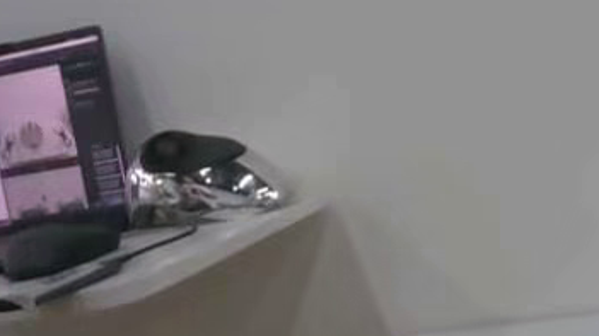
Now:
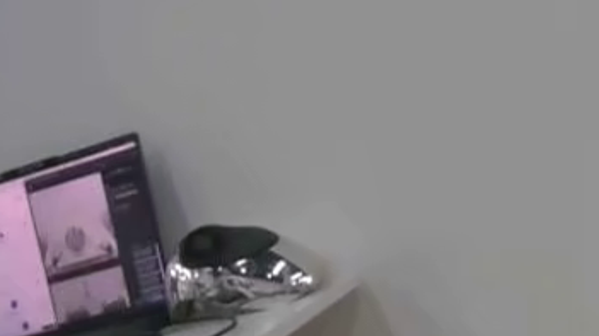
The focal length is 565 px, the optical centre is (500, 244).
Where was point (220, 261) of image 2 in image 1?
[184, 169]
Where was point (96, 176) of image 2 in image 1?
[54, 69]
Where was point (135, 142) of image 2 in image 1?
[98, 35]
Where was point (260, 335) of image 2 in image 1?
[220, 241]
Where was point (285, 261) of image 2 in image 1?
[252, 175]
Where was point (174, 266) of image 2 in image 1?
[135, 171]
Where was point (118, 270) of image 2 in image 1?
[76, 170]
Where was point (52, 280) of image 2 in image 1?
[4, 175]
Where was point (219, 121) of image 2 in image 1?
[189, 22]
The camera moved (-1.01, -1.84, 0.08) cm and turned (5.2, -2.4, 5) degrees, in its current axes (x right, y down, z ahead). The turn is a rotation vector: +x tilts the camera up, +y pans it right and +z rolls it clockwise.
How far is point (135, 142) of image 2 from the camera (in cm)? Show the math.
Same point in image 1: (98, 35)
Lens distortion: small
Corrected for the turn = (98, 35) rotated by (-5.2, 2.4, -5) degrees = (129, 129)
Shift in y = 129 − 142 = -13 px
Pixels from centre = 129 − 244 = -115 px
Depth = (focal length × move down − pixels from centre × move ahead) ÷ shift = (565 × (-1.84) − (-115) × 0.08) ÷ (-13) = (-1039.6 − (-9.2)) ÷ (-13) = -1030.4 ÷ (-13) = 79.3 cm
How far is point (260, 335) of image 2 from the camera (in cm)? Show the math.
Same point in image 1: (220, 241)
Lens distortion: small
Corrected for the turn = (220, 241) rotated by (-5.2, 2.4, -5) degrees = (250, 315)
Shift in y = 315 − 335 = -20 px
Pixels from centre = 315 − 244 = 71 px
Depth = (focal length × move down − pixels from centre × move ahead) ÷ shift = (565 × (-1.84) − 71 × 0.08) ÷ (-20) = (-1039.6 − 5.68) ÷ (-20) = -1045.28 ÷ (-20) = 52.3 cm
